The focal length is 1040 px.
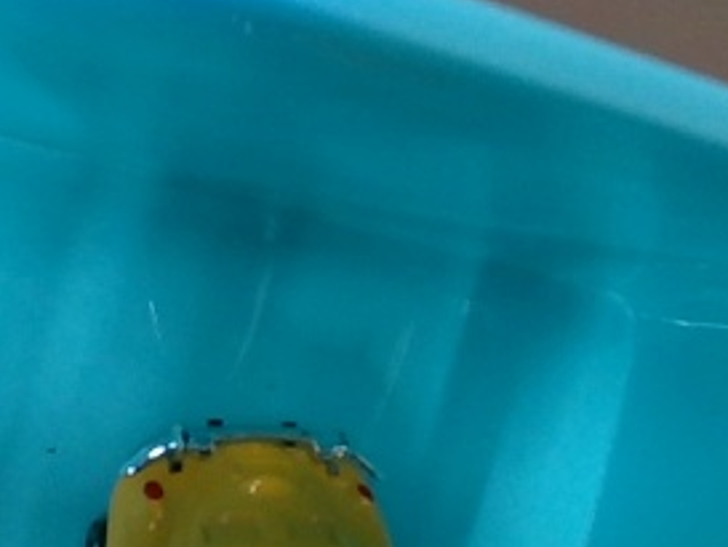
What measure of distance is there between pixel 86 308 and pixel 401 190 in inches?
2.21

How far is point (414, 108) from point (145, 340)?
3.57 inches

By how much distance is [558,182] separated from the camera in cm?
10.3

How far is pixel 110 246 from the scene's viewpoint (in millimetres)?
159

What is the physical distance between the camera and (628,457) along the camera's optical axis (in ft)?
0.634

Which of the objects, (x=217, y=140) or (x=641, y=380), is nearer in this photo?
(x=217, y=140)

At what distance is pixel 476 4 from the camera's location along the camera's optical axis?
67mm

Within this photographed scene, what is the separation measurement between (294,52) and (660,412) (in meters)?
0.134

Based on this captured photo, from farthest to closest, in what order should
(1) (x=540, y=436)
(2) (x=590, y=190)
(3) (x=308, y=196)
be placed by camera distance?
(1) (x=540, y=436) → (3) (x=308, y=196) → (2) (x=590, y=190)

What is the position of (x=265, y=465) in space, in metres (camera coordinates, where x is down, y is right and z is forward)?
(0.027, -0.014, 0.146)

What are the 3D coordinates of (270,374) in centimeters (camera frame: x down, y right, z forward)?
(1.7, -1.6, 17.1)

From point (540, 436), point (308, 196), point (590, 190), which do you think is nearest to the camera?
point (590, 190)

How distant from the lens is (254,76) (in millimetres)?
86

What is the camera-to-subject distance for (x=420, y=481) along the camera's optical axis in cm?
18.3

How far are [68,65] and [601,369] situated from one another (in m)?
0.126

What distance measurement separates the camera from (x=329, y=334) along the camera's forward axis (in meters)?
0.174

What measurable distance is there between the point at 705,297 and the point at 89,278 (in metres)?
0.098

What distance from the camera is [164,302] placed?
0.536 feet

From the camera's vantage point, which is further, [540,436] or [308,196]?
[540,436]

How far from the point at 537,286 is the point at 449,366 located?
0.071 ft

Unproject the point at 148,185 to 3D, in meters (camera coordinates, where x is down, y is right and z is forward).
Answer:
(-0.014, -0.034, 0.160)

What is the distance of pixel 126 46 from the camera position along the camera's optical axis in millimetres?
85
